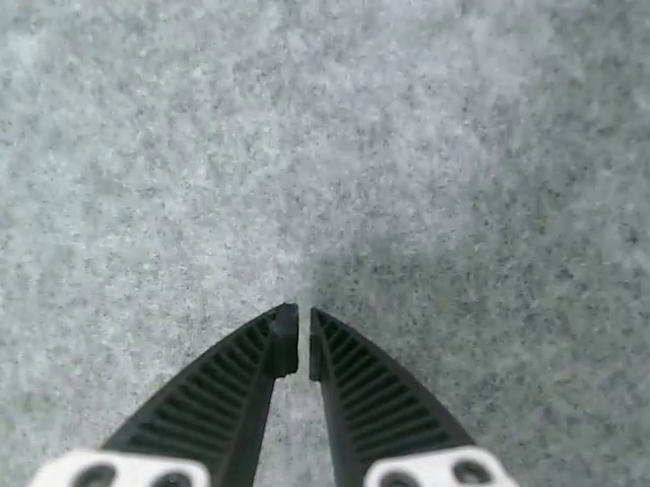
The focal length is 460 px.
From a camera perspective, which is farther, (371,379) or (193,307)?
(193,307)

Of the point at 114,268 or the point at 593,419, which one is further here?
the point at 114,268

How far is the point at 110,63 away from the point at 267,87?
0.182ft

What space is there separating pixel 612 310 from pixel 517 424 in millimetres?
40

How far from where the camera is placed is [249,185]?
0.468ft

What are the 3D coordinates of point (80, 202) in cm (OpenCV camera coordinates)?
(-8.3, -1.4, 15.1)

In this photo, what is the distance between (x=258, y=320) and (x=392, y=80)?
8.1 centimetres

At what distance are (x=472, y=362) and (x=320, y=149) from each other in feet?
0.252

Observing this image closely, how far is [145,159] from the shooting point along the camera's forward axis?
0.487 feet

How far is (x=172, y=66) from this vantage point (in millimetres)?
149

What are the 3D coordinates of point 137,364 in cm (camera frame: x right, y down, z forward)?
(-6.2, 3.8, 14.4)

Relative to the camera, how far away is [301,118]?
142 mm

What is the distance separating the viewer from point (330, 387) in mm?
98

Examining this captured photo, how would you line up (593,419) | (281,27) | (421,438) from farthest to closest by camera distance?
(281,27)
(593,419)
(421,438)

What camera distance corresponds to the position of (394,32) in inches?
5.49

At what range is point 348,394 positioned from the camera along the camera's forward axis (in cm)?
9.5

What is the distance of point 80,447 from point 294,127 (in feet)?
0.398

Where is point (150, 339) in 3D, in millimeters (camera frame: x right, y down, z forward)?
(-58, 30, 144)

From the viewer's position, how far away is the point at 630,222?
126 mm

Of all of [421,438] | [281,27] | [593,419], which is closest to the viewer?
[421,438]

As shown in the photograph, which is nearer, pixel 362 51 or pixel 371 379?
pixel 371 379

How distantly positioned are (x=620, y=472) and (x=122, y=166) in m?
0.171

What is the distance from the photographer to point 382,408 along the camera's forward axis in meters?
0.089
